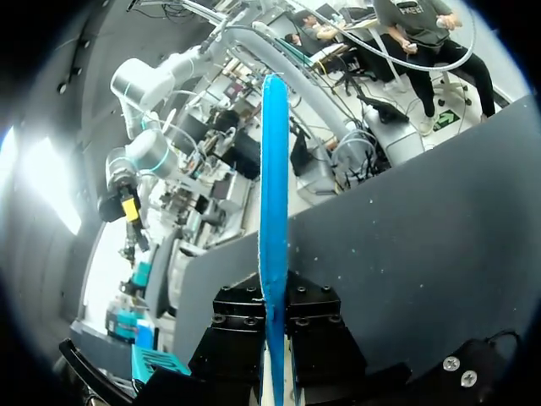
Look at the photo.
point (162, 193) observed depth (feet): 11
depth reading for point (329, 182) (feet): 3
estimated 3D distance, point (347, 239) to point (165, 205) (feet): 14
